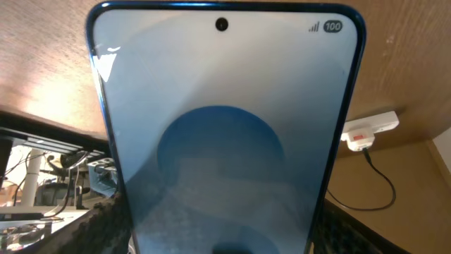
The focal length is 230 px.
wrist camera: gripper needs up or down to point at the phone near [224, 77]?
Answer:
up
